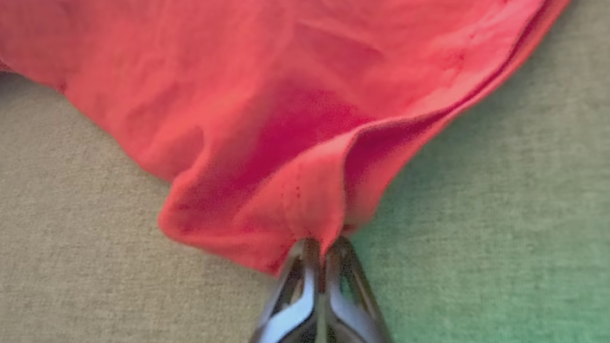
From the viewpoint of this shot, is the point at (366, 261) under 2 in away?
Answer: Nope.
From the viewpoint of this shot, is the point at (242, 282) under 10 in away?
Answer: Yep.
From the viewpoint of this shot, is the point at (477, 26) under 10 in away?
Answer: Yep.
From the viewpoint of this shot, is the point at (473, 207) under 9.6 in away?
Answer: Yep.
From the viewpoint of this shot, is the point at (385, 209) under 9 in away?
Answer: Yep.
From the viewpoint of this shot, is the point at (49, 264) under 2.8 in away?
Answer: Nope.
